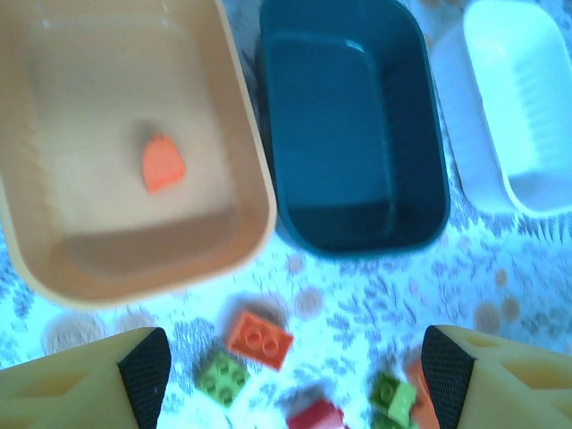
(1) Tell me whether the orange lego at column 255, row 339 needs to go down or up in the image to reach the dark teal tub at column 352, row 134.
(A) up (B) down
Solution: (A)
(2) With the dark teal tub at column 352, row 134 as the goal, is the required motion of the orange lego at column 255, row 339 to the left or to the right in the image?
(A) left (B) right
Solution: (B)
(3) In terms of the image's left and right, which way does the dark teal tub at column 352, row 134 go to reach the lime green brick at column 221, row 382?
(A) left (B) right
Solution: (A)
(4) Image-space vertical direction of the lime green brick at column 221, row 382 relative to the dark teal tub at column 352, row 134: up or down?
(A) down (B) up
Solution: (A)
